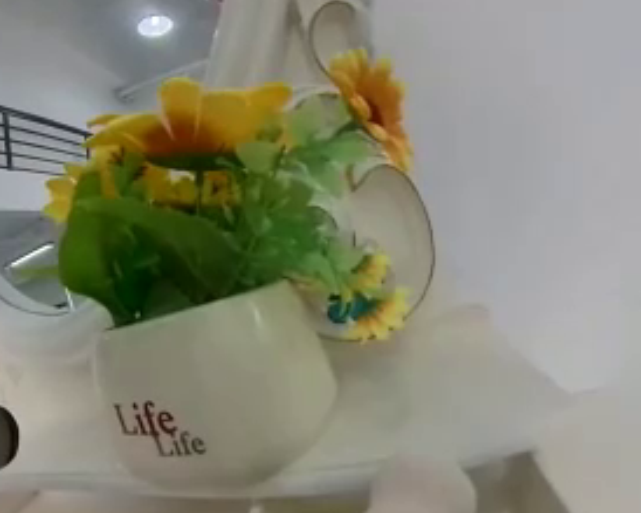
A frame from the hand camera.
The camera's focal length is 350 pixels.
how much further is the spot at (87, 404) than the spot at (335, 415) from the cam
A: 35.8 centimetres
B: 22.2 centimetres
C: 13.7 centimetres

C: 13.7 centimetres

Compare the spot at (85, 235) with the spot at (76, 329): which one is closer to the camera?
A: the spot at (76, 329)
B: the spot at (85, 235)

B: the spot at (85, 235)

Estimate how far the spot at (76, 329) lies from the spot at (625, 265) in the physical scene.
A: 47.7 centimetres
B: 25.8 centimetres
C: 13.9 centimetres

A: 47.7 centimetres

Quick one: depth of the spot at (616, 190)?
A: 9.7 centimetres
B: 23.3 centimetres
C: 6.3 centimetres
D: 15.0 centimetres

B: 23.3 centimetres

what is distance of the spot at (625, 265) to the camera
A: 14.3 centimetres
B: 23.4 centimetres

B: 23.4 centimetres

